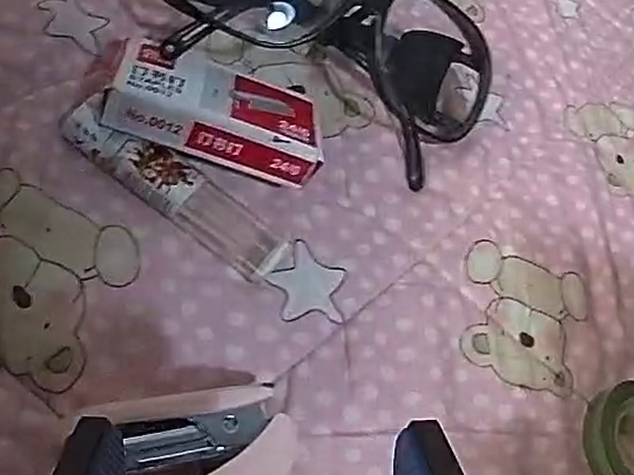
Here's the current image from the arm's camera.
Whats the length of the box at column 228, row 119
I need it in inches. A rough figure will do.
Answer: 3
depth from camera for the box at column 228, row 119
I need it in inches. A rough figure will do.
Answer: 9
